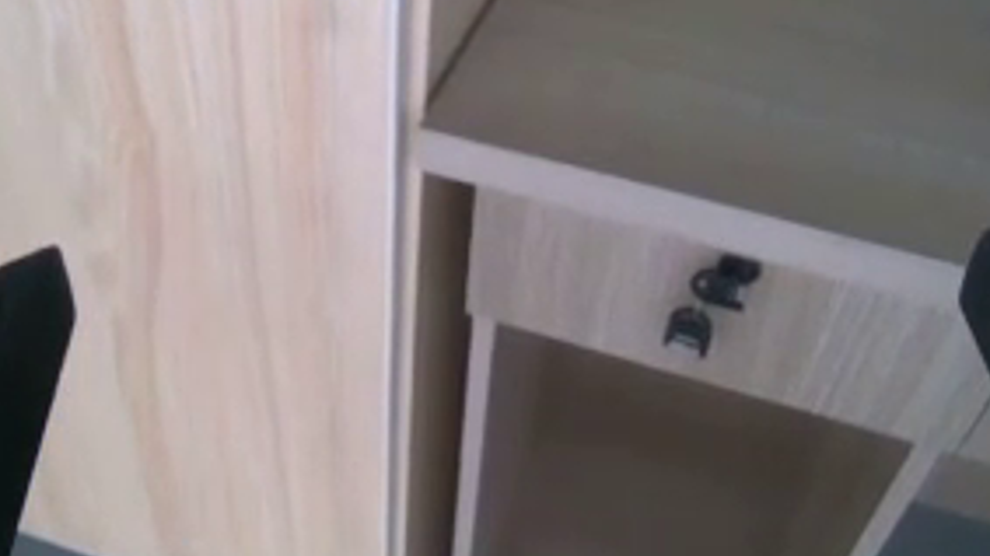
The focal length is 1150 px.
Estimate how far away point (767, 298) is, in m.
0.604
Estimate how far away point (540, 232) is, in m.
0.624
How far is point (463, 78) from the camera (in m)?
0.623
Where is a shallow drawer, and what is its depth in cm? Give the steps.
Position in the image: (830, 347)
Endpoints: (472, 247), (954, 382)
Size in pixels = √((954 − 472)² + (382 − 247)²) = 501 px
True size ≈ 26.8 cm
Distance = focal length × true size / size in pixels = 1150 × 26.8 / 501 = 61.5 cm
